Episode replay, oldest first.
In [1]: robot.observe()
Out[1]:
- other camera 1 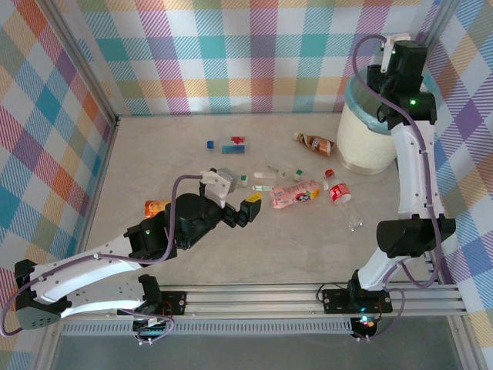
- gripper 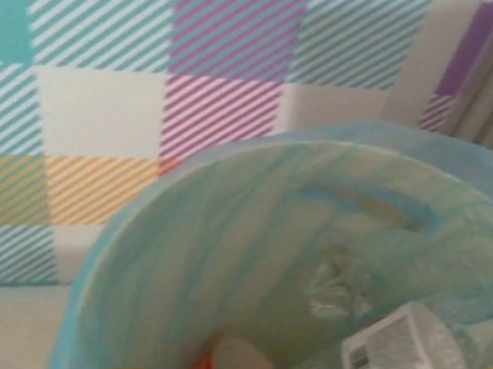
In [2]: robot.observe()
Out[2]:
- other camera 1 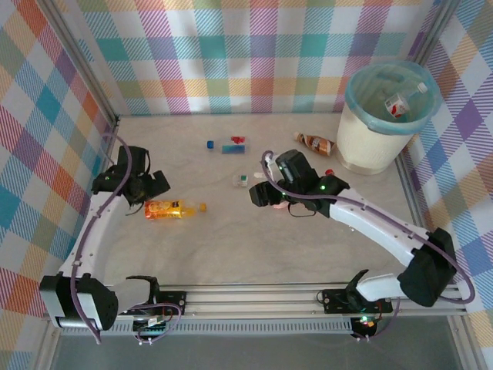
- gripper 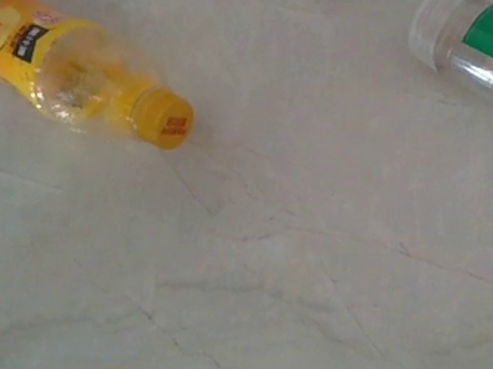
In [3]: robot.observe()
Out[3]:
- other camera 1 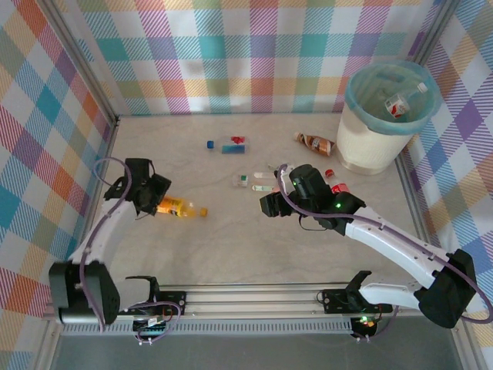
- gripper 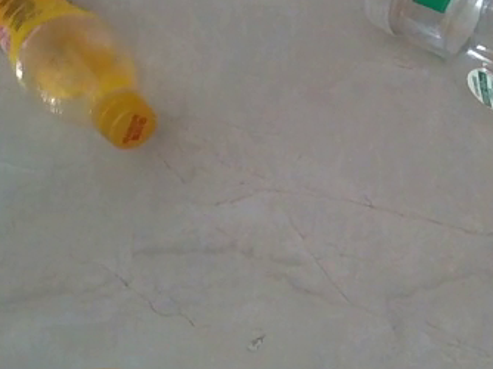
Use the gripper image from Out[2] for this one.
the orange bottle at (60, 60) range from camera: 33.4 cm
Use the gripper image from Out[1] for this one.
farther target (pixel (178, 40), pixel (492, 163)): pixel (178, 40)
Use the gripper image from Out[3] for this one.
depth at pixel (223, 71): 36.0 cm
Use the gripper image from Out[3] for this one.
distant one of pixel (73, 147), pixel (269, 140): pixel (73, 147)
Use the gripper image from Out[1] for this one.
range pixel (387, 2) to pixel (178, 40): 14.6 cm
